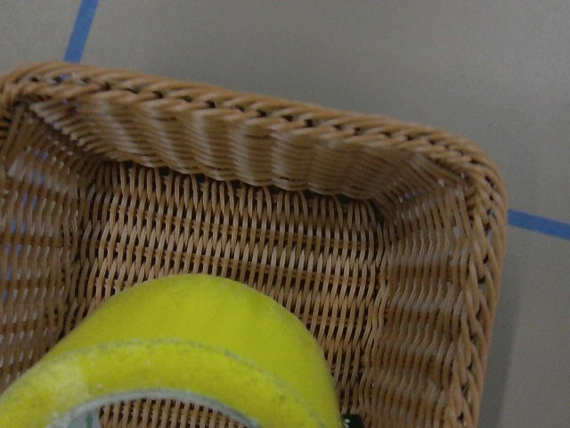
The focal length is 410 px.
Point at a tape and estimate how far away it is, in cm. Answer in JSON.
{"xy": [202, 339], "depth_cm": 9.2}
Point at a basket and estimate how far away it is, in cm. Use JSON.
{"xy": [365, 220], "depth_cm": 23.6}
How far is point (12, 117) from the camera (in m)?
0.189
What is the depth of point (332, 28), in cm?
26.1
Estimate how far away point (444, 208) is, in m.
0.202
